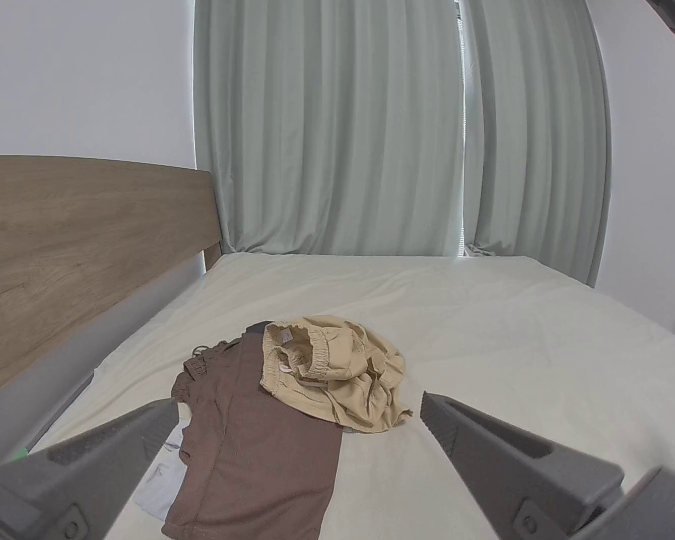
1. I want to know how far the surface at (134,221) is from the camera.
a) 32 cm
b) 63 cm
b
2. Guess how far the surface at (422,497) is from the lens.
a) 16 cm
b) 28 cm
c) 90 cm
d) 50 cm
b
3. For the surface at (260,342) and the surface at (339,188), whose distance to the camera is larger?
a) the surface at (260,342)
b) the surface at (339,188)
b
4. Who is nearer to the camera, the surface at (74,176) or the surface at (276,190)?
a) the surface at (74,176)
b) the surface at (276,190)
a
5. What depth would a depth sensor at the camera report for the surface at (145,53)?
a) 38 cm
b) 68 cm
b
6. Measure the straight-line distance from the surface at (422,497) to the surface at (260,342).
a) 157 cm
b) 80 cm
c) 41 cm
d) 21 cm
c
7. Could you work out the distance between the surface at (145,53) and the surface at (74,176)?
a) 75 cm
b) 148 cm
a
